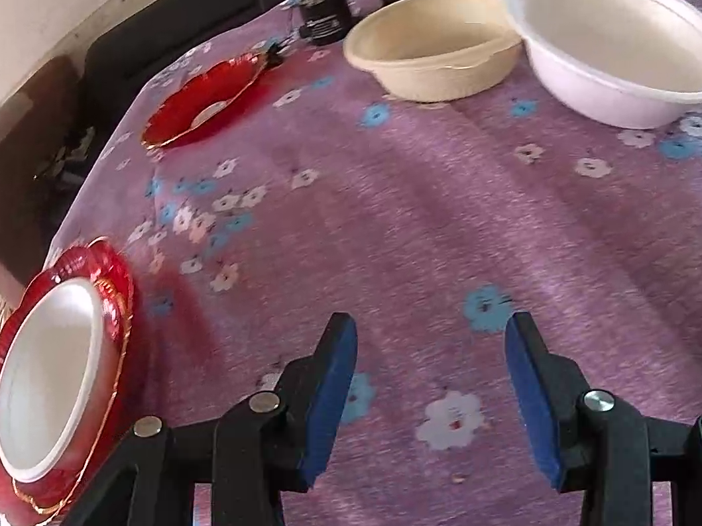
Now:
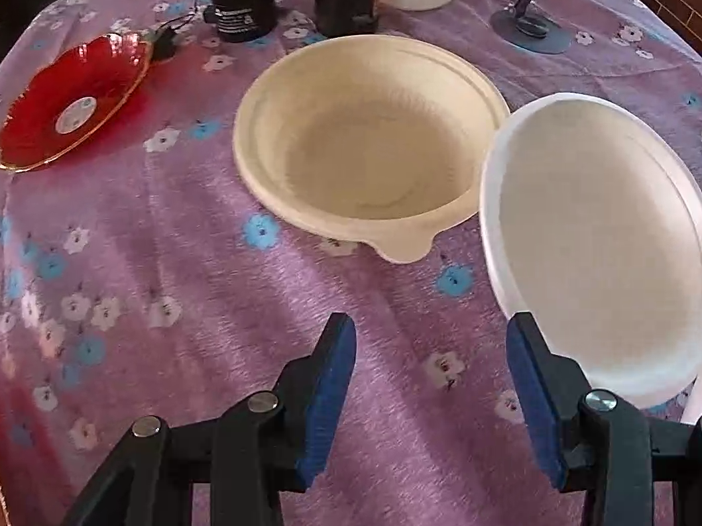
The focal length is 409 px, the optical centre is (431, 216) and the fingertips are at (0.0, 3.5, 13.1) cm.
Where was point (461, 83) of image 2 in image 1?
[496, 0]
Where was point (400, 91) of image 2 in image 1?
[459, 24]
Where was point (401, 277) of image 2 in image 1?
[483, 114]
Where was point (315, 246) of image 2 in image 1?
[416, 107]
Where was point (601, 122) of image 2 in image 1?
out of view
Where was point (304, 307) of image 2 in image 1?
[414, 143]
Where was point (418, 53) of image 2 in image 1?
out of view
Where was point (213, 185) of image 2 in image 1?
[335, 107]
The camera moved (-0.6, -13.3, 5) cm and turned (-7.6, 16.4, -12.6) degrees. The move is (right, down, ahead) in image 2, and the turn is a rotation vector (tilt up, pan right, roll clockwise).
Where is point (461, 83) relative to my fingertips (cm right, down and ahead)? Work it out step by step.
In image 1: (496, 0)
Lens distortion: too large to triangulate
Depth ≈ 23.6 cm
Right of the camera ≈ 1.8 cm
Down from the camera ≈ -8.0 cm
From the fingertips = (right, down, depth) - fingertips = (1.8, -8.0, 23.6) - (0.0, 3.5, 13.1) = (1.8, -11.5, 10.5) cm
If I closed now, would that point be between the fingertips? no
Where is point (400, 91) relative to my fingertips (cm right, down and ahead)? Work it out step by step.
In image 1: (459, 24)
Lens distortion: too large to triangulate
Depth ≈ 25.4 cm
Right of the camera ≈ -2.1 cm
Down from the camera ≈ -8.1 cm
From the fingertips = (right, down, depth) - fingertips = (-2.1, -8.1, 25.4) - (0.0, 3.5, 13.1) = (-2.1, -11.6, 12.3) cm
If I closed now, would that point be between the fingertips? no
